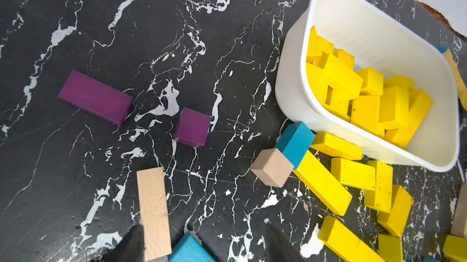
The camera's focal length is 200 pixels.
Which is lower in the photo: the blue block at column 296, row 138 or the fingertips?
the fingertips

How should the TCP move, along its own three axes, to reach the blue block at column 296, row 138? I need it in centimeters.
right: 10.5 cm / down: 2.9 cm / forward: 13.3 cm

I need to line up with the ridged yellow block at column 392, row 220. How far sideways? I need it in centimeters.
right: 24.7 cm

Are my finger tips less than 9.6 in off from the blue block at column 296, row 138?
yes

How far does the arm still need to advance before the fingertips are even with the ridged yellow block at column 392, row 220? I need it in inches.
4.6 in

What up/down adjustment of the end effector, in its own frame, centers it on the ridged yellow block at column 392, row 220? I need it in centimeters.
down: 13.6 cm

